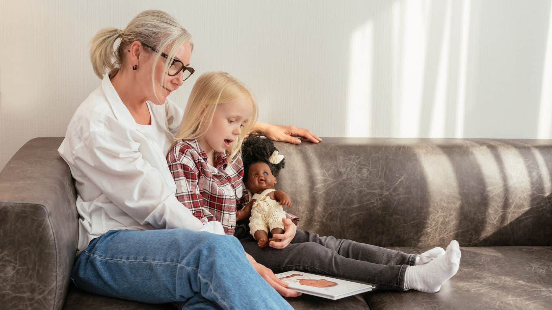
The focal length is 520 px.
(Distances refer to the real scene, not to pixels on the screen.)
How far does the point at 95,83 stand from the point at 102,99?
0.55 meters

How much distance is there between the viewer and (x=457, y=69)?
223cm

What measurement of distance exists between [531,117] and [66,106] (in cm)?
197

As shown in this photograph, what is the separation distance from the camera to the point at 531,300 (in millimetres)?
1464

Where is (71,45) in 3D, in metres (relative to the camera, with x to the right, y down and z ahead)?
(-0.77, -0.41, 1.95)

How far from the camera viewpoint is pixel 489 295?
4.84 ft

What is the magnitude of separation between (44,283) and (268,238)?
0.76 meters

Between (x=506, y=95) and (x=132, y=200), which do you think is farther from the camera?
(x=506, y=95)

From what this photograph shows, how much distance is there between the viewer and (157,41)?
1.48 m

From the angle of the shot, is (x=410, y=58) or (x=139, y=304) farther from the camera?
(x=410, y=58)

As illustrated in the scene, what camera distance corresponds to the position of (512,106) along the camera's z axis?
90.2 inches

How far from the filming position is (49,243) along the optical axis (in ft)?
3.66

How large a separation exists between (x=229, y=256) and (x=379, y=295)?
536mm

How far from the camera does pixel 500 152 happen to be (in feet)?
6.64

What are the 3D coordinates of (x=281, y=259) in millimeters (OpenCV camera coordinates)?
(18, 327, 1618)

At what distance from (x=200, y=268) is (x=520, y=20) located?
1804mm

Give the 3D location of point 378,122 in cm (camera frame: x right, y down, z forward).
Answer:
(44, -14, 224)

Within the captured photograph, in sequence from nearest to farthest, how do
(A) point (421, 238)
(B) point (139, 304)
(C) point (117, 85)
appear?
(B) point (139, 304)
(C) point (117, 85)
(A) point (421, 238)

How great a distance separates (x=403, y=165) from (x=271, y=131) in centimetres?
51

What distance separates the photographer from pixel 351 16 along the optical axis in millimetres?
2131

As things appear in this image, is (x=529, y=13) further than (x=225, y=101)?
Yes

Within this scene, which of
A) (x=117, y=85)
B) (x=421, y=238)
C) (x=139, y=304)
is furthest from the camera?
(x=421, y=238)

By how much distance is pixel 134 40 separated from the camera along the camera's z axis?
1.49 m
